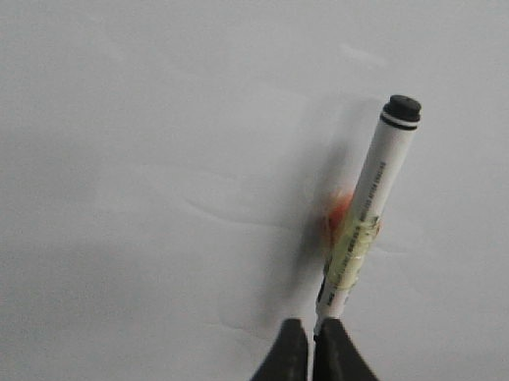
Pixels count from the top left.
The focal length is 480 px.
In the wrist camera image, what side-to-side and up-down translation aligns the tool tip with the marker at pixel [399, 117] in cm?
right 3.4 cm and up 4.2 cm

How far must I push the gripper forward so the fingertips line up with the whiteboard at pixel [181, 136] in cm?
roughly 8.7 cm

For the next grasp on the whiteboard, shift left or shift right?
left

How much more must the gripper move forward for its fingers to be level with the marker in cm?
roughly 8.8 cm

